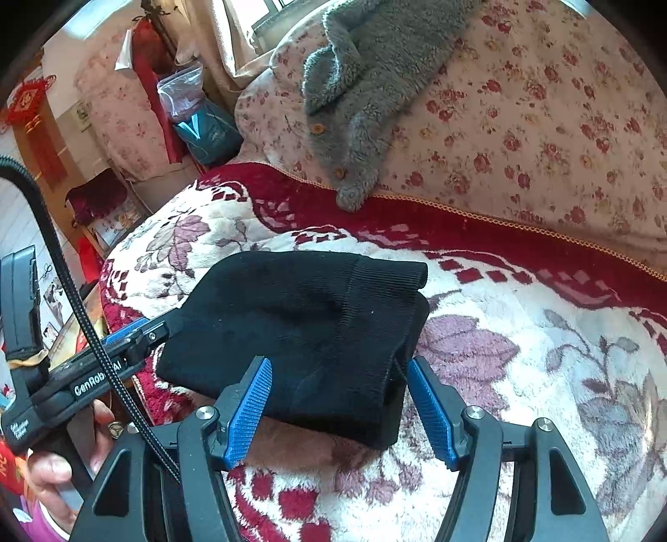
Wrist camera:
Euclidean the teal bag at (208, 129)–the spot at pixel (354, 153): 71.5 cm
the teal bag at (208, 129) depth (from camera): 71.8 cm
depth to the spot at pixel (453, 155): 31.6 cm
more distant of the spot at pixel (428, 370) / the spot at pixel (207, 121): The spot at pixel (207, 121)
